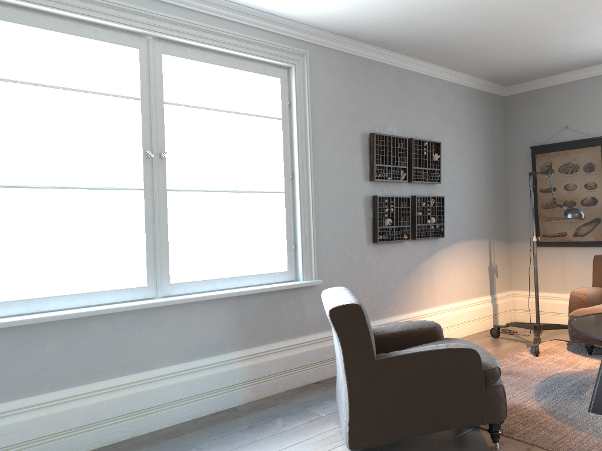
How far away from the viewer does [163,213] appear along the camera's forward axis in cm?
329

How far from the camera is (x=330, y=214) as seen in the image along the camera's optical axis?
4212 mm

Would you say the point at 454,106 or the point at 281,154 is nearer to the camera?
the point at 281,154

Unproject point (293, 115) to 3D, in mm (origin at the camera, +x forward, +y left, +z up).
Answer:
(4015, 61, 818)

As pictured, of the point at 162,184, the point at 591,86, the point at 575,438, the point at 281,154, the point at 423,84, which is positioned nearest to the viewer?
the point at 575,438

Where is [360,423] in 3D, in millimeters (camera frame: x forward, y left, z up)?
(2616, -299, -1010)

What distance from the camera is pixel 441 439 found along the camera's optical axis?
2.84m

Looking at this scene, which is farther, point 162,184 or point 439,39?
point 439,39

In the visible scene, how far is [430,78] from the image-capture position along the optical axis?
17.1ft

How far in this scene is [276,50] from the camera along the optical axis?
3.87 m

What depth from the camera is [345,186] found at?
4341 millimetres

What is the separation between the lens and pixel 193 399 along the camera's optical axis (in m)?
3.31

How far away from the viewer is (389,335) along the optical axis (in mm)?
3264

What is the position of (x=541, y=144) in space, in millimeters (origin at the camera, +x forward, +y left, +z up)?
(5805, -2681, 869)

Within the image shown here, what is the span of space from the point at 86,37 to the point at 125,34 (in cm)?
25

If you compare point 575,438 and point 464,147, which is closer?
point 575,438

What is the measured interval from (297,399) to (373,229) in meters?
1.62

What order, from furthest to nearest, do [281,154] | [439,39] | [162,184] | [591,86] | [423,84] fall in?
[591,86]
[423,84]
[439,39]
[281,154]
[162,184]

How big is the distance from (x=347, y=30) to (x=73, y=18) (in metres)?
2.07

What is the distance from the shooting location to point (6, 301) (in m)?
2.70

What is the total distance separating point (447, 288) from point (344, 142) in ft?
6.43

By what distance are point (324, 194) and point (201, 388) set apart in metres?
1.75

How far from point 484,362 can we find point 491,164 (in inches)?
146
